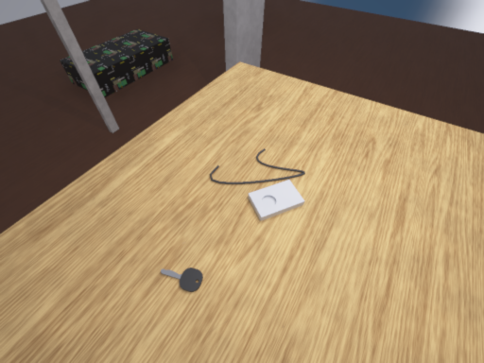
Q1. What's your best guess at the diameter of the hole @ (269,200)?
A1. 2.2 cm

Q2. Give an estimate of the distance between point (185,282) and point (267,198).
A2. 16.5 cm

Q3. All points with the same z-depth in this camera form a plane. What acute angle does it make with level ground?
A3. 39°

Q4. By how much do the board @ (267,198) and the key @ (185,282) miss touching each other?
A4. 11.0 cm

